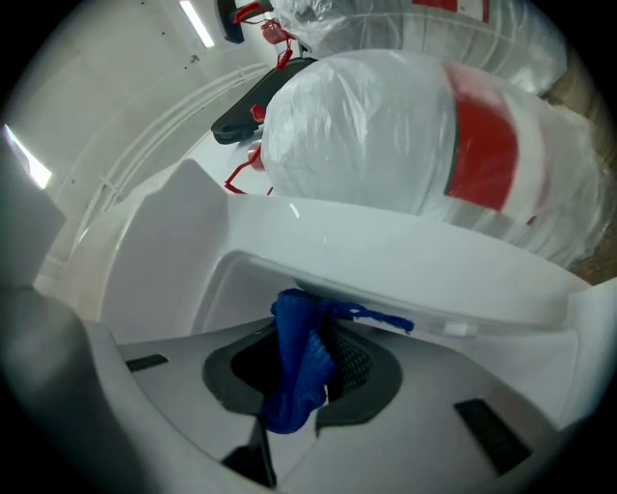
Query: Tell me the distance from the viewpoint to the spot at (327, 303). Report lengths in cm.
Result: 9.6 centimetres
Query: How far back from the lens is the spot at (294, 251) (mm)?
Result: 67 millimetres
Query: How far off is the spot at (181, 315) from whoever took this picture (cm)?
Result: 6.2 centimetres
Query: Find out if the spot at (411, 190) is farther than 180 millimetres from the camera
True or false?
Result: false
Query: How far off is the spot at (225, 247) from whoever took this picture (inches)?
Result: 3.2 inches
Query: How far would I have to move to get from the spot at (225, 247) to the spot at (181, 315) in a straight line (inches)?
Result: 1.9 inches
